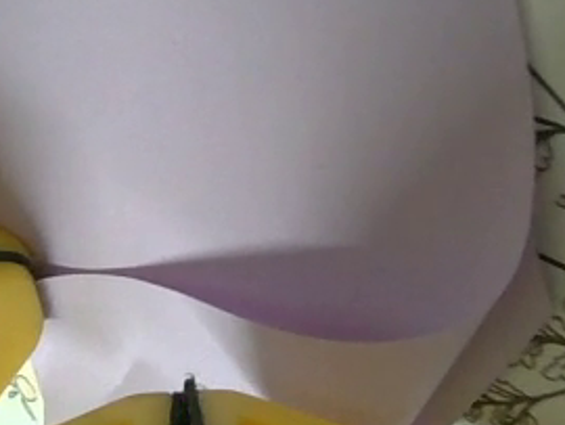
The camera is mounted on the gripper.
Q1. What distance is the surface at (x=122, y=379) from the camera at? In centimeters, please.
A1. About 13.3 centimeters from the camera.

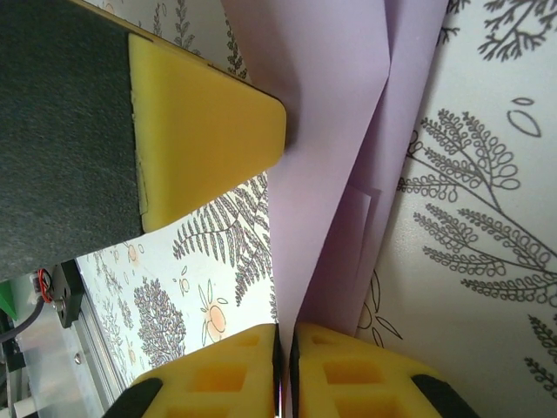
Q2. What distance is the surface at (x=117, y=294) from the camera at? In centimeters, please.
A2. About 21.5 centimeters from the camera.

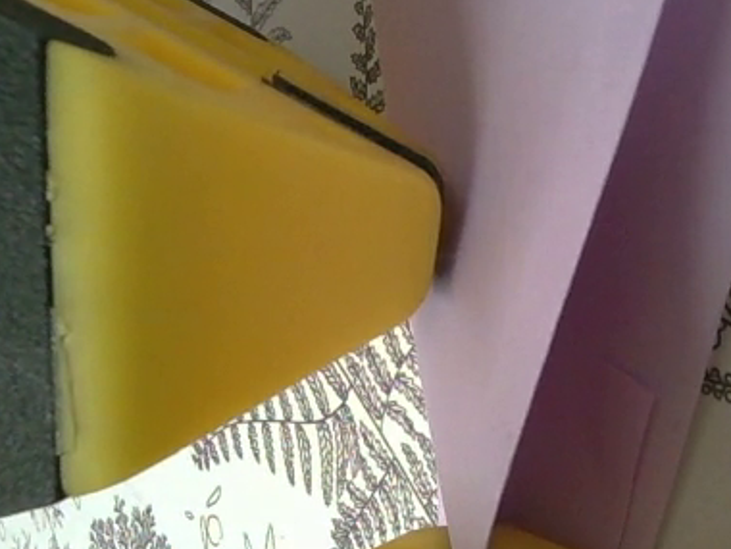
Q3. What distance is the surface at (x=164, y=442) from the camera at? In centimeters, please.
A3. About 6.4 centimeters from the camera.

